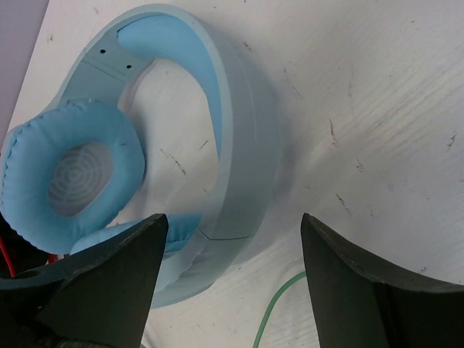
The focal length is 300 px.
the blue ear cushion at column 36, row 144 ahead of fingertips along the gripper's axis ... 0.059 metres
required lateral move for the blue ear cushion at column 36, row 144 ... left
